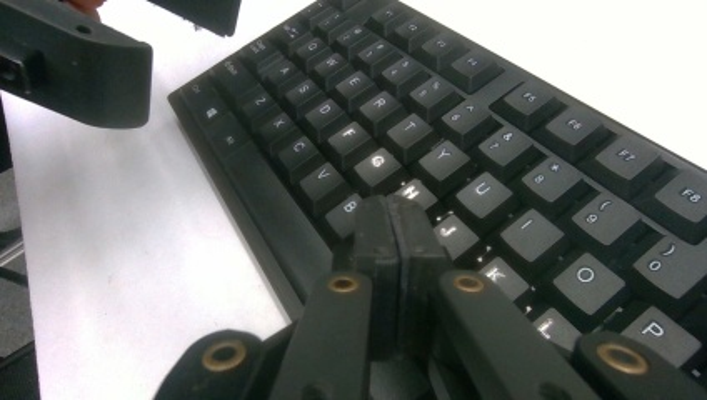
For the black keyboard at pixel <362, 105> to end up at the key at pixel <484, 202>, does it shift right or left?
right
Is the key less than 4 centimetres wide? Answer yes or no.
yes
